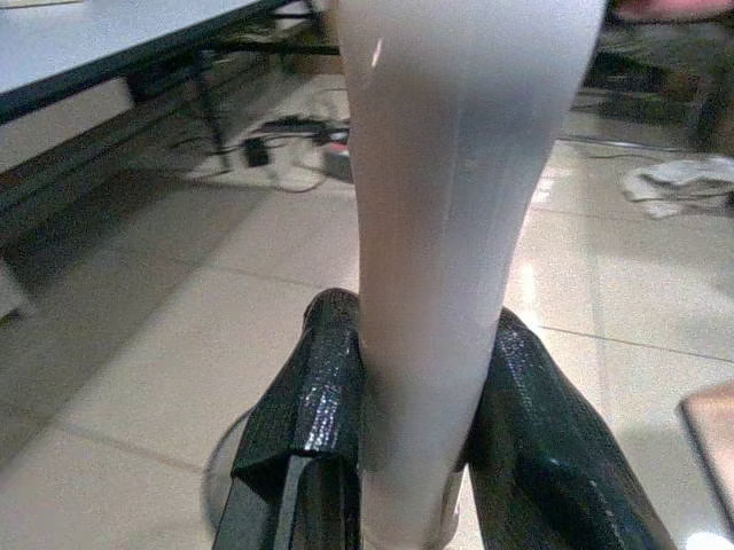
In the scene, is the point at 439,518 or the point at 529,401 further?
the point at 439,518

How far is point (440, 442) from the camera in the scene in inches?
2.87

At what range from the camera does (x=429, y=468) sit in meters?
0.076

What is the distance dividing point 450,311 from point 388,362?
1.3 cm

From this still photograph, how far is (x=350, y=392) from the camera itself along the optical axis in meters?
0.062

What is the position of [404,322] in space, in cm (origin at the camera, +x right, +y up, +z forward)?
(0.4, -0.6, 6.1)

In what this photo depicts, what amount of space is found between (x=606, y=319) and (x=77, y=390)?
1.131 metres

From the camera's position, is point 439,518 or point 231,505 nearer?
point 231,505

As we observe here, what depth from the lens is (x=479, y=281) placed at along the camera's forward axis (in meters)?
0.058

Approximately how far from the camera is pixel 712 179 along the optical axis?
1.282 metres

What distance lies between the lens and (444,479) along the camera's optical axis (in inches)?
3.15

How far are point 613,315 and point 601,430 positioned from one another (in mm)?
1106

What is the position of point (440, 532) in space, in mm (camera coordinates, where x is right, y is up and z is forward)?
(14, -52, 95)

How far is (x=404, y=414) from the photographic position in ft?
0.229

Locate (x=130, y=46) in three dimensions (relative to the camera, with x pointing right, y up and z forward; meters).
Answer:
(-0.276, 0.266, 0.529)

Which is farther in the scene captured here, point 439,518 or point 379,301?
point 439,518

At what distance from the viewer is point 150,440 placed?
33.84 inches

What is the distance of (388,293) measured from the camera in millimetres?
61

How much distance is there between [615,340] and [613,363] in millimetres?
66
